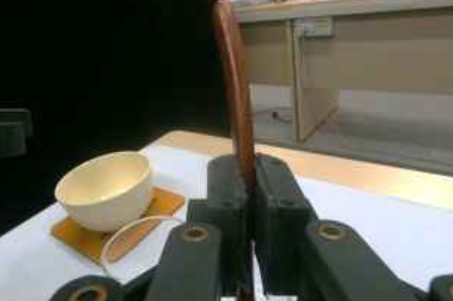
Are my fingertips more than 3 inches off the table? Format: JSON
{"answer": true}
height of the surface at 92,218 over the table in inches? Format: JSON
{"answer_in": 1.9}
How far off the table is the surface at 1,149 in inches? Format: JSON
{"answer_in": 7.1}
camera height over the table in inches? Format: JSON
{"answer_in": 9.9}
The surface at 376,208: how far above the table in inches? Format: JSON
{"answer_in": 0.0}
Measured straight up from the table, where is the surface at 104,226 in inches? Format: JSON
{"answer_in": 1.2}
